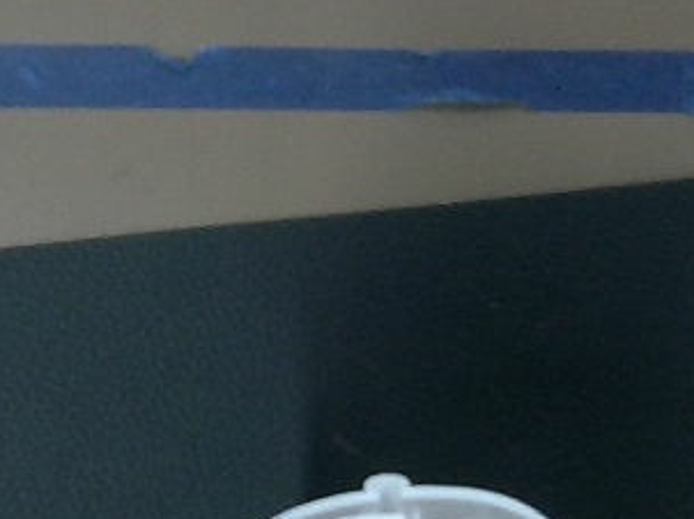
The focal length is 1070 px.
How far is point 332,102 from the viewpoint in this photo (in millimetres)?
174

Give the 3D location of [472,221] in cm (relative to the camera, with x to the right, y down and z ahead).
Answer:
(2.0, -0.6, 17.6)

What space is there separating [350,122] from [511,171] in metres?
0.027

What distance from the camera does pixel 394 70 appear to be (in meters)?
0.174

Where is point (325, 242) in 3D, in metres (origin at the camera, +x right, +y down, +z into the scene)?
(-0.004, -0.003, 0.175)

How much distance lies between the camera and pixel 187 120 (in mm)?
173

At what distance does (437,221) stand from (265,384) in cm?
3.9

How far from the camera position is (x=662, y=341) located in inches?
7.08

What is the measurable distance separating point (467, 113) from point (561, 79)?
1.6cm

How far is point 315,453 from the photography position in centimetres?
17.8

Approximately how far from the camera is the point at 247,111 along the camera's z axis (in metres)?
0.173

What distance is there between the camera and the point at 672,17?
176mm

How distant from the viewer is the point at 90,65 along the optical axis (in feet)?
0.561

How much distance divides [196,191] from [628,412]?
81 mm

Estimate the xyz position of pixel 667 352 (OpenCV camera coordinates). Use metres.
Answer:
(0.054, 0.016, 0.180)

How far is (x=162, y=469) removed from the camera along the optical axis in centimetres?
17.6

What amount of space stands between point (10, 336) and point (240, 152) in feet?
0.158

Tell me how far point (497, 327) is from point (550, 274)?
0.040 feet
